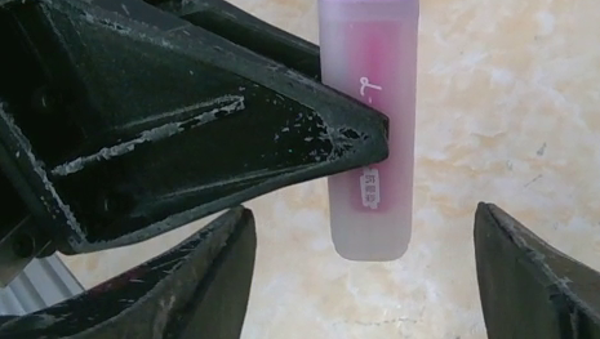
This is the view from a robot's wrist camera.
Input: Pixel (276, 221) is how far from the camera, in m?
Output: Depth: 0.503 metres.
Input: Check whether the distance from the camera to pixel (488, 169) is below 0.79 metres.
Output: yes
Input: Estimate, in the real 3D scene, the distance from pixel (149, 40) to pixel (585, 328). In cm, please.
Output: Just about 10.0 centimetres.
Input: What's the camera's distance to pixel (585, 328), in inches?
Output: Roughly 2.8 inches.
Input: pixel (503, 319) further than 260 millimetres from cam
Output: no
